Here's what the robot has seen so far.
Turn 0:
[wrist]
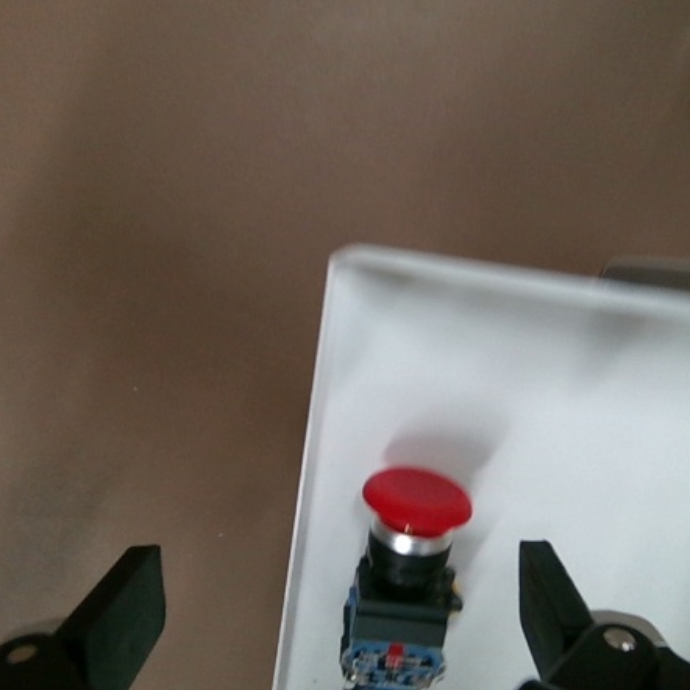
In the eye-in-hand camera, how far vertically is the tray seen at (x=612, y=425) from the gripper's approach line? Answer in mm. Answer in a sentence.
In the wrist camera image, the vertical offset of the tray seen at (x=612, y=425) from the gripper's pointing line is 20 millimetres up.
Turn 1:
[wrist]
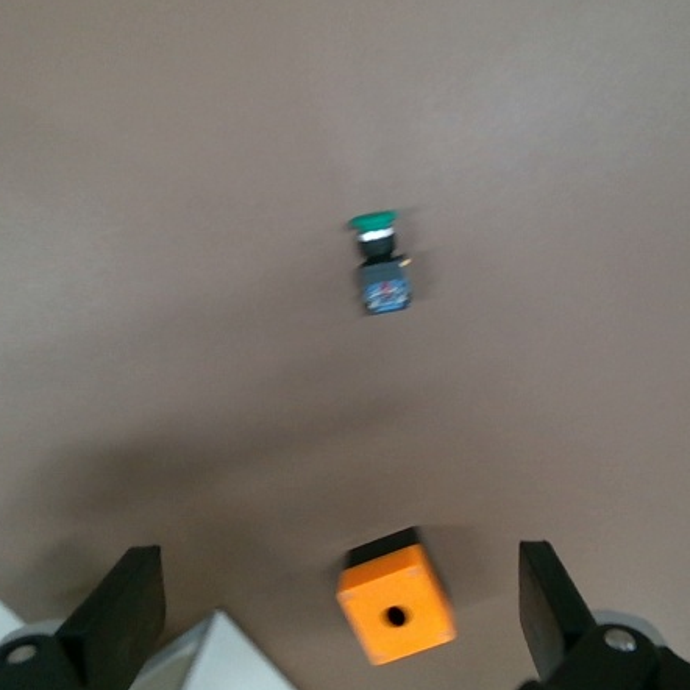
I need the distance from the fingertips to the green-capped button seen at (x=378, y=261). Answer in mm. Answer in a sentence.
The straight-line distance between the gripper tips and the green-capped button seen at (x=378, y=261) is 339 millimetres.
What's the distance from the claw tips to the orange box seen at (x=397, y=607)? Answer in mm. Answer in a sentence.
The separation between the fingertips and the orange box seen at (x=397, y=607) measures 396 millimetres.
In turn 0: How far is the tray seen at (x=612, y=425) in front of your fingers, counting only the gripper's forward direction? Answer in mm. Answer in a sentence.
Measured along the approach axis, the fingertips are short of the tray seen at (x=612, y=425) by 57 millimetres.
